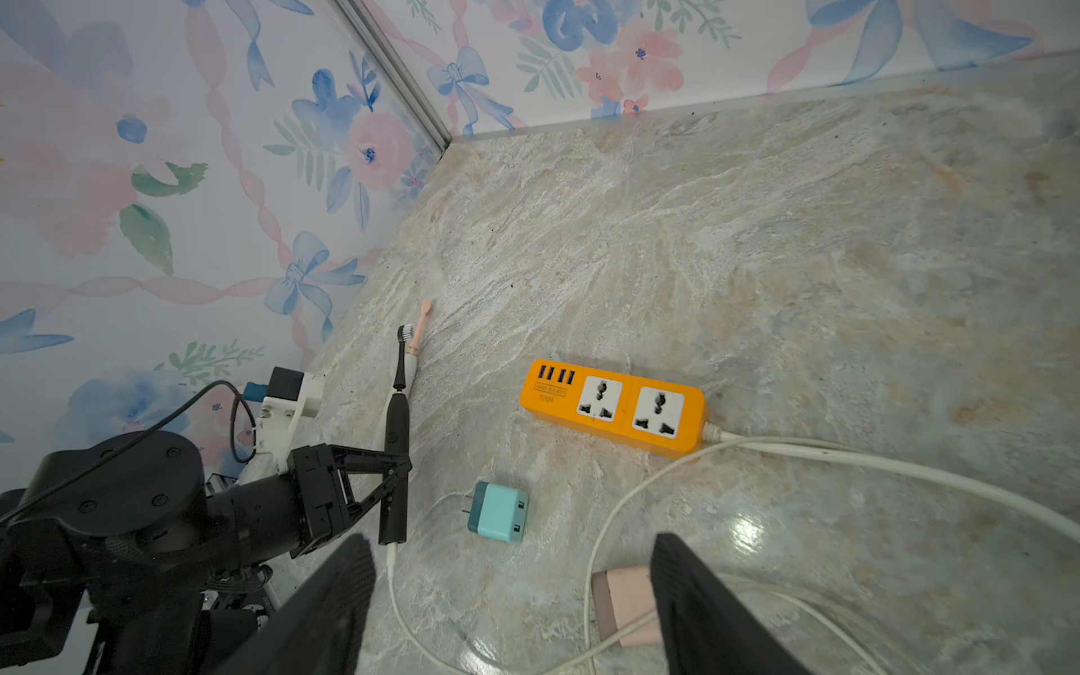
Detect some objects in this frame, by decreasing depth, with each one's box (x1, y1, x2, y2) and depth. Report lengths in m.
- teal charger adapter: [467, 482, 529, 543]; 0.328 m
- orange power strip: [520, 359, 708, 459]; 0.291 m

